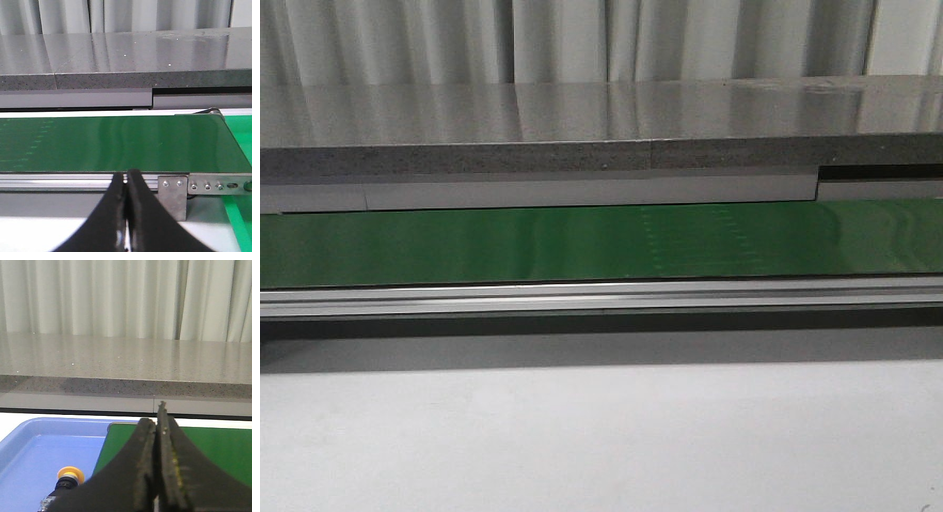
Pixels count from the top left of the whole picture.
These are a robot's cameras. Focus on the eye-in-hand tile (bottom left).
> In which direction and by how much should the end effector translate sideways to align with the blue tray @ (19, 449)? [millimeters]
240 mm left
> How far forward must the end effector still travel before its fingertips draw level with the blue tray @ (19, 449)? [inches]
11.7 in
